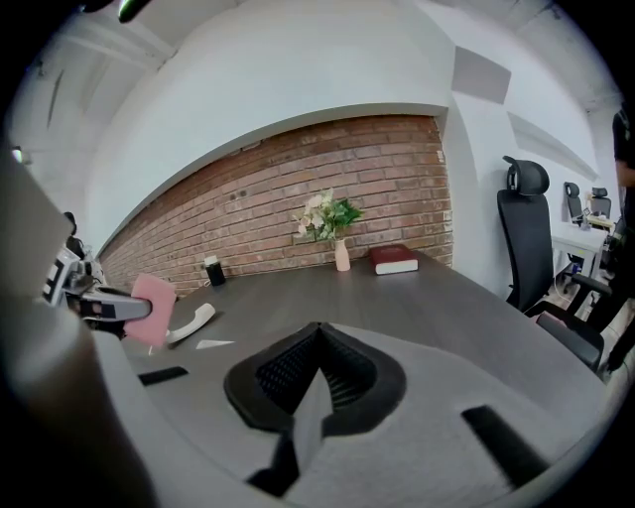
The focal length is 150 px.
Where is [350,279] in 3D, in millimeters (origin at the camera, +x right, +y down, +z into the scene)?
(113, 106, 526)

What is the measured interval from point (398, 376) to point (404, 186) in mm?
766

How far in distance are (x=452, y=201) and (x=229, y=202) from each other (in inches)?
46.07

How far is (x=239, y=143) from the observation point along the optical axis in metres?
0.570

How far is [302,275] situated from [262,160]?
60.3cm

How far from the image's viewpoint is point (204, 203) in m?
0.751

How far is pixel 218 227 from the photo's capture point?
30.45 inches

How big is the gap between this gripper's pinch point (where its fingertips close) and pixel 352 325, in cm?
24.1

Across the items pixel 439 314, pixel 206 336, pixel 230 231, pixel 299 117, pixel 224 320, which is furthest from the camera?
pixel 230 231

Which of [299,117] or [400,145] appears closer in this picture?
[299,117]

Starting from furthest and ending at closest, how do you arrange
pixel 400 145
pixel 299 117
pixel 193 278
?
pixel 193 278
pixel 400 145
pixel 299 117

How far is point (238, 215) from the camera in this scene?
2.439 ft

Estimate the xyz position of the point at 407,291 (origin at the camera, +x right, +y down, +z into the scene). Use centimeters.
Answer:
(24.5, 11.5, 37.5)

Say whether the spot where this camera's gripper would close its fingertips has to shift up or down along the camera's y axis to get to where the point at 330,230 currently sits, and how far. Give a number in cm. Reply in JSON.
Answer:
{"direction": "up", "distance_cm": 12.4}

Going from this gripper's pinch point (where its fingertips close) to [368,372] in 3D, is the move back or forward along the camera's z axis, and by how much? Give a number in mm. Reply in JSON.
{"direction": "back", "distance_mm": 50}

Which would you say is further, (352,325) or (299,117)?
(299,117)

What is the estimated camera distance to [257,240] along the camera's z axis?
0.762m

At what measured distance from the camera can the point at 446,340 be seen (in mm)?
193

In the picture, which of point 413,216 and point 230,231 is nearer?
point 413,216

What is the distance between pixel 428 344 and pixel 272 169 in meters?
0.847

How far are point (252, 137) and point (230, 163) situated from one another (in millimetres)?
221

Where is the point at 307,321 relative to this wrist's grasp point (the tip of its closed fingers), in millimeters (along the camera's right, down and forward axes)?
(-23, 124, 239)

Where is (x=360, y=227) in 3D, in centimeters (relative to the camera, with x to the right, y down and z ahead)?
(19.5, -10.5, 68.9)

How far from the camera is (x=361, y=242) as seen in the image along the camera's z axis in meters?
0.705

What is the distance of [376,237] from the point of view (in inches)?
27.16

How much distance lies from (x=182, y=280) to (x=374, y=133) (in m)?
1.579

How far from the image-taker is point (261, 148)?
2.124 feet
